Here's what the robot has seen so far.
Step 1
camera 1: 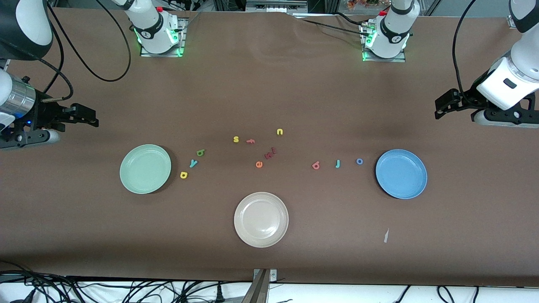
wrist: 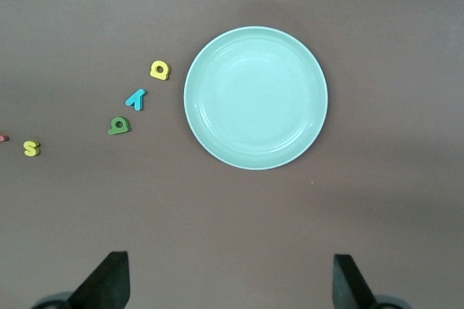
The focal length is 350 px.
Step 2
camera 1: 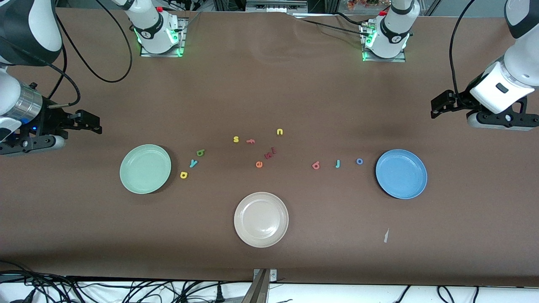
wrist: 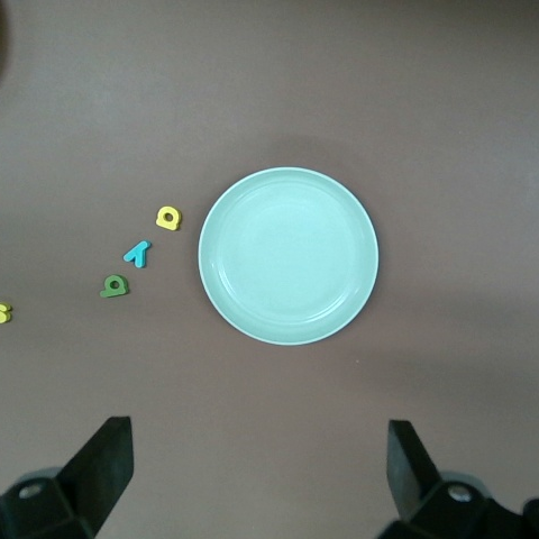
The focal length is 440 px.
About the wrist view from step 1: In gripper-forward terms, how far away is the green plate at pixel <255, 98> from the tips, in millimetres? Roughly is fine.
That'd be 345 mm.
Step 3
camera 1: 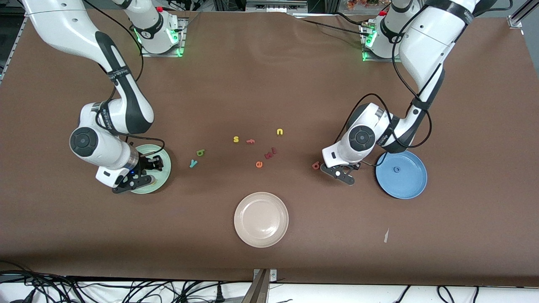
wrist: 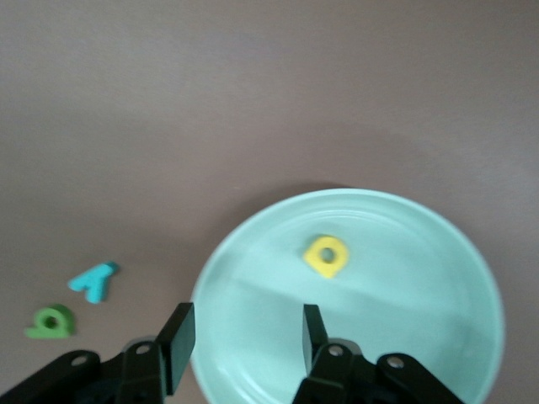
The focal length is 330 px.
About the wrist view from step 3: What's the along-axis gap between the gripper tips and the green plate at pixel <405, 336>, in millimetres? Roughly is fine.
57 mm from the fingertips.
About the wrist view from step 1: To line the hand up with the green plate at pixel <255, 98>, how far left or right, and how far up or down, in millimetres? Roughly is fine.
11 mm to the right and 73 mm up to line up with the green plate at pixel <255, 98>.
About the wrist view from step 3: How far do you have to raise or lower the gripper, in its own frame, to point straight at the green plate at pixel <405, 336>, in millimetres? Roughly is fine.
I'd say 40 mm down.
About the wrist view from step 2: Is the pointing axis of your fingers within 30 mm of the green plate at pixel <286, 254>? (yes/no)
No
